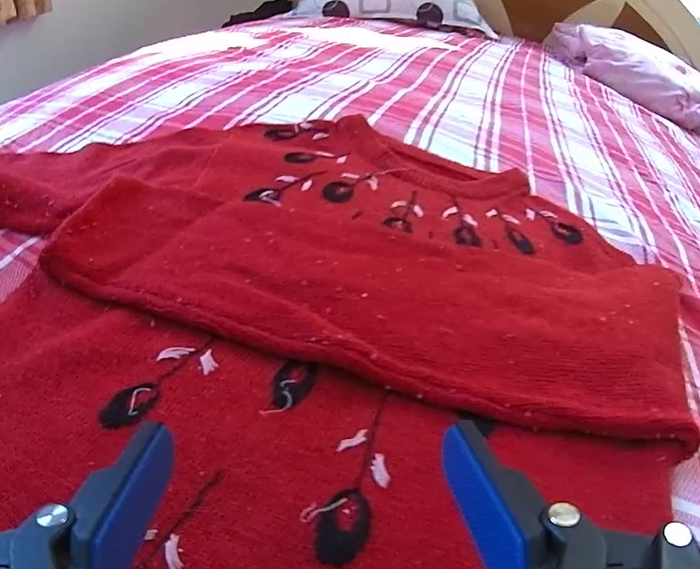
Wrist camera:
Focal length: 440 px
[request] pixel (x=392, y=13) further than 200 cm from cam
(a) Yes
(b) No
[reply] b
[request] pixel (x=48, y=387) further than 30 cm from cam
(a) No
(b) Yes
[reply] a
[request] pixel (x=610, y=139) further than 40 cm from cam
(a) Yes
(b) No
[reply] a
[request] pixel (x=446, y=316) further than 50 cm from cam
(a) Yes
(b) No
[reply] b
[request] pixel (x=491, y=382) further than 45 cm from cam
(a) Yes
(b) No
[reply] b
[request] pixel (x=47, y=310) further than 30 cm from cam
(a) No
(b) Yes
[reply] a
